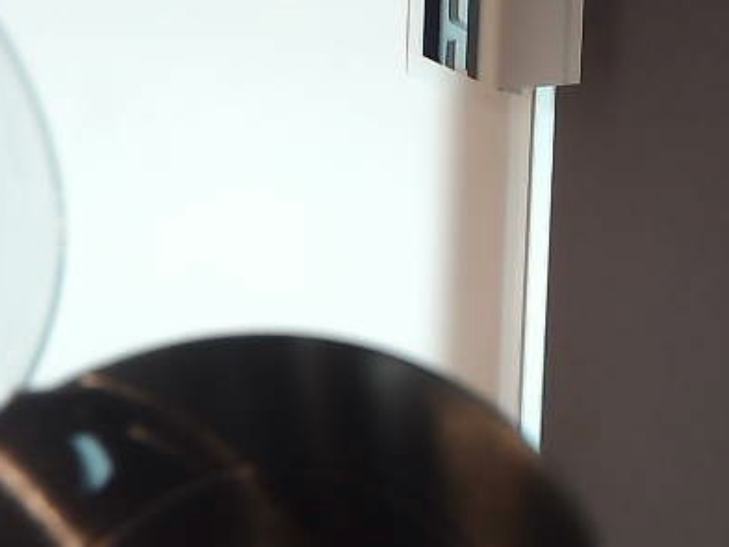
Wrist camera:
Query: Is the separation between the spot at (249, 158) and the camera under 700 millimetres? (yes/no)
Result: Yes
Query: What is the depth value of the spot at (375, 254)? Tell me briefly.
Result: Around 455 millimetres.
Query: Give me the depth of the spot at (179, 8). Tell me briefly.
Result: Its depth is about 350 millimetres.
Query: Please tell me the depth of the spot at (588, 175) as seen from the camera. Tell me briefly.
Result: It's about 548 millimetres away.
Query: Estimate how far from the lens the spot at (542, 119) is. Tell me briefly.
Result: That's 594 millimetres.
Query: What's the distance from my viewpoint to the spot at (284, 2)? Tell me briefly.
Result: Estimated at 397 millimetres.
